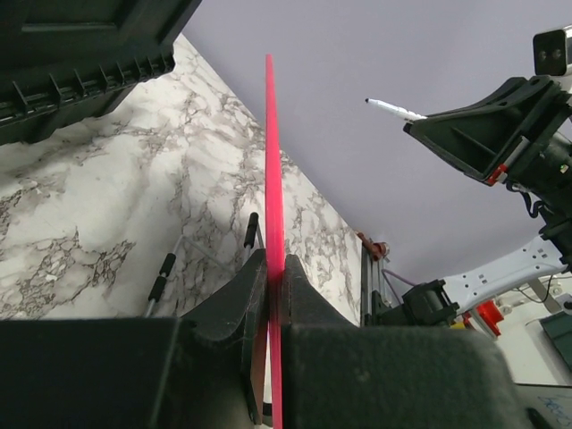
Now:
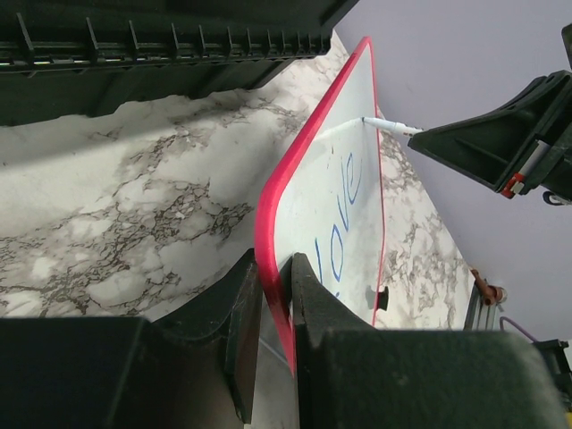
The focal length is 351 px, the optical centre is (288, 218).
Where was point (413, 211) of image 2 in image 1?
[295, 196]
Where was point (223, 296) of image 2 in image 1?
on the gripper
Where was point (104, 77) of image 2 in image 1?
out of view
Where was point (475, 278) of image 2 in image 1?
[361, 240]
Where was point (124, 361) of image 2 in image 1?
on the gripper
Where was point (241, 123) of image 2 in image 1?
[99, 156]
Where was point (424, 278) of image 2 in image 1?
[319, 255]
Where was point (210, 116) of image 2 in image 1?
[59, 157]
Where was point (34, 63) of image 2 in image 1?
out of view
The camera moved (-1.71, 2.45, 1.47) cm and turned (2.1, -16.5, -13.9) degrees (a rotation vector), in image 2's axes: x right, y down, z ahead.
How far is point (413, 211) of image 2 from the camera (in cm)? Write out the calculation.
In image 1: (295, 196)
Lens distortion: small
Without the rotation = (295, 196) rotated by (-2.1, 16.5, 13.9) degrees = (402, 223)
Shift in y = 223 − 211 = 12 px
Pixels from centre = 223 − 218 = 5 px
Depth = (focal length × move down − pixels from centre × move ahead) / shift = (351 × 2.45 − 5 × 1.47) / 12 = (859.95 − 7.35) / 12 = 852.6 / 12 = 71.0 cm
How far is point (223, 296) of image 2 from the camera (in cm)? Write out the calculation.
In image 1: it moves with the camera, so can't triangulate
Estimated depth ≈ 9.5 cm
